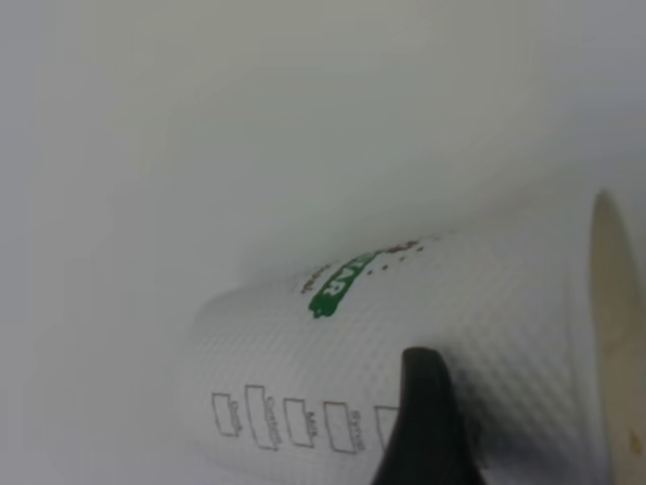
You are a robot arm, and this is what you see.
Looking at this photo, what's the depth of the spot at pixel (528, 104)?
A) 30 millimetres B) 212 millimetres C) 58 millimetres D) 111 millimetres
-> B
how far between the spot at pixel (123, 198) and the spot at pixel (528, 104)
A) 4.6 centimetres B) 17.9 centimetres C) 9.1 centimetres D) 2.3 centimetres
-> B
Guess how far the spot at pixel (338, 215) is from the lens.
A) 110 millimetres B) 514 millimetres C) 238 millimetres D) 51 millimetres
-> C
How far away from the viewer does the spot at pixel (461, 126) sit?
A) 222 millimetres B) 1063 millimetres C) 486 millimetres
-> A
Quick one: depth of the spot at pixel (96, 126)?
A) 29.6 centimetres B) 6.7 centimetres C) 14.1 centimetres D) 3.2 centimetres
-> A
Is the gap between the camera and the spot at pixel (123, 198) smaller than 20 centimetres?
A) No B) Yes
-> A
